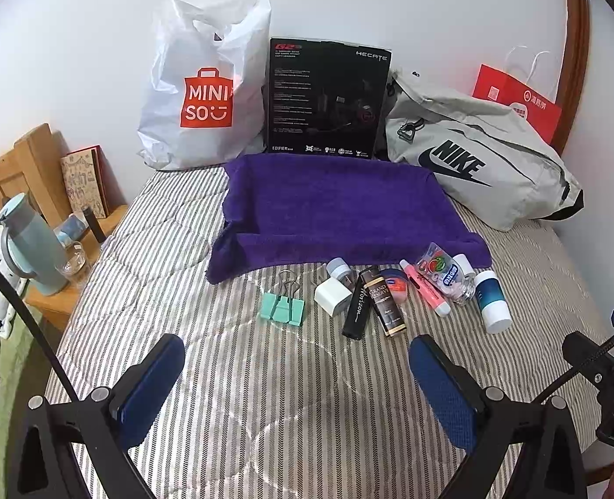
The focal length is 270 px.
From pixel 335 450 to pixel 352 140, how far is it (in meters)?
0.493

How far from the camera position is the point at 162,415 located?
7.15 inches

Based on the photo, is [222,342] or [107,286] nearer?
[222,342]

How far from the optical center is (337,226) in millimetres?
364

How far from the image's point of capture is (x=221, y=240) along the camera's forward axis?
0.884ft

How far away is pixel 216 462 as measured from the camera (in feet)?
0.528

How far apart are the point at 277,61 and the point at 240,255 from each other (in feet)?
1.112

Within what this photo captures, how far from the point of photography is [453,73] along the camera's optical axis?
0.435 metres

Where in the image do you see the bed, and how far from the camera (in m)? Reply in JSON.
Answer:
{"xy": [284, 393], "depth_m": 0.211}

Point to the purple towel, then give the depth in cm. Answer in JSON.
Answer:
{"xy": [337, 209], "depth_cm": 39.0}

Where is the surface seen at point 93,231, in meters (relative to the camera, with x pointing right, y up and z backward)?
(-0.537, 0.050, -0.521)

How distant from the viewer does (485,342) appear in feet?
0.829

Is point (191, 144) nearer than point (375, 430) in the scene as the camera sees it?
No

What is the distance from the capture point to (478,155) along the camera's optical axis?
1.227ft

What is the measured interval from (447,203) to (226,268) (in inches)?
13.41

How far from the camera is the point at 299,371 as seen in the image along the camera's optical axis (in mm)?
227

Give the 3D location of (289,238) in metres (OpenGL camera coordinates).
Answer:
(-0.019, 0.012, -0.297)

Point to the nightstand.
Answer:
[52,297]

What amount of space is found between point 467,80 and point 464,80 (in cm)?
1.1
